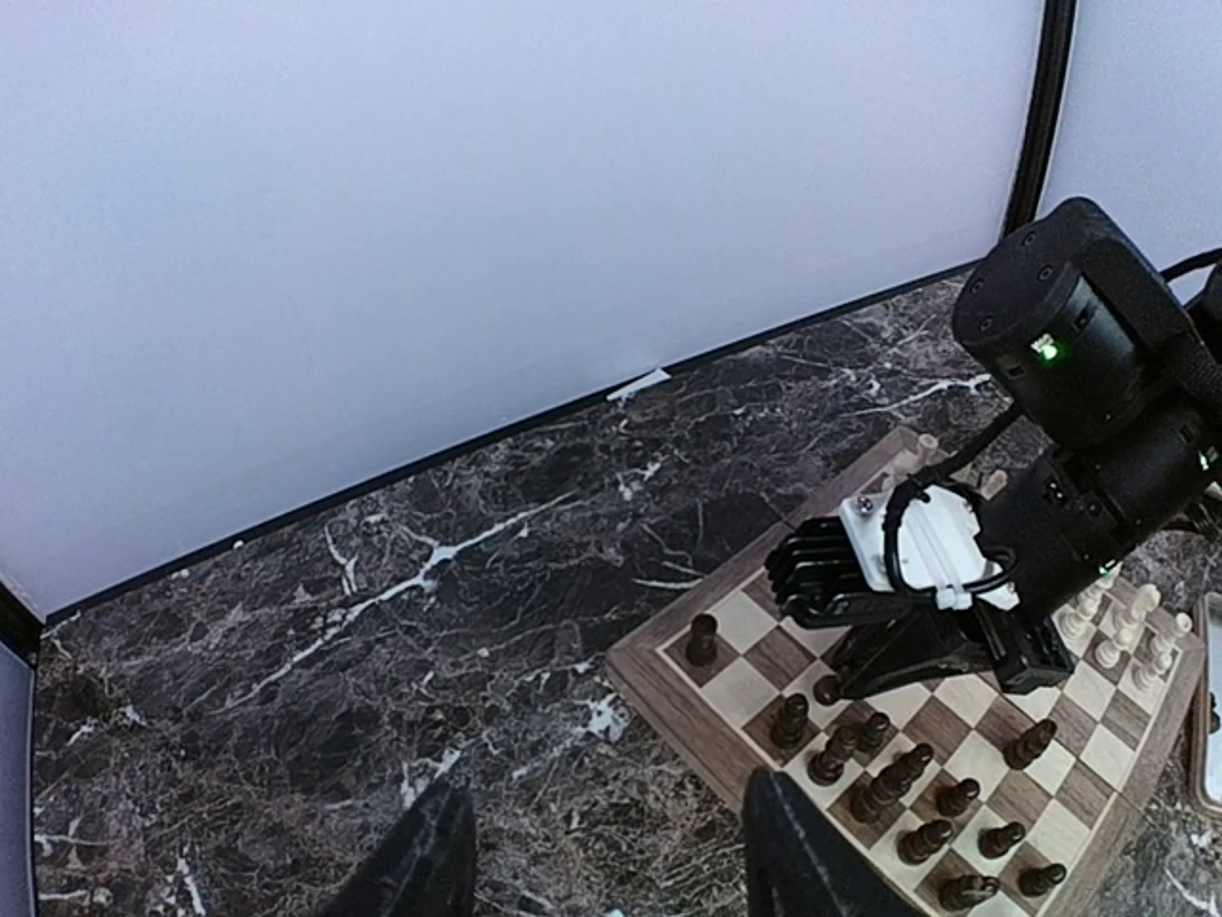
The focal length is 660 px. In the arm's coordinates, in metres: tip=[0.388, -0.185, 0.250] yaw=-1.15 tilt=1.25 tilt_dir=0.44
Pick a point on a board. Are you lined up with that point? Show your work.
Board: pixel (1079, 801)
Going straight down, the gripper lands: below the image
Gap right in the image ≈ 0.237 m
Gap up in the image ≈ 0.030 m
Image right, in the arm's axes = (cos(yaw), sin(yaw)) = (cos(-1.15), sin(-1.15)) = (0.408, -0.913)
Image up, in the arm's axes = (-sin(yaw), cos(yaw)) = (0.913, 0.408)
Move = gap right × image right + gap up × image up = 0.237 × (0.408, -0.913) + 0.030 × (0.913, 0.408) = (0.124, -0.204) m
New position = tip + move = (0.388, -0.185) + (0.124, -0.204) = (0.512, -0.389) m
Distance to move = √(0.124² + (-0.204)²) = 0.239 m
Lined up (within 0.02 m)? 0.239 ≥ 0.02, so no
